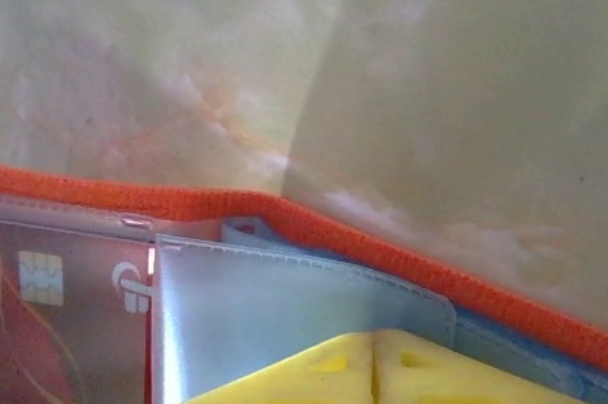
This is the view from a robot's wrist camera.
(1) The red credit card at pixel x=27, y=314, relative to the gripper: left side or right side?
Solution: Going by the photo, left.
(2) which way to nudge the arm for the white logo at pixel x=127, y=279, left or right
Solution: Left, no doubt.
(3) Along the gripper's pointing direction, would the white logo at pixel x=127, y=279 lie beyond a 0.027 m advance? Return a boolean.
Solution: False
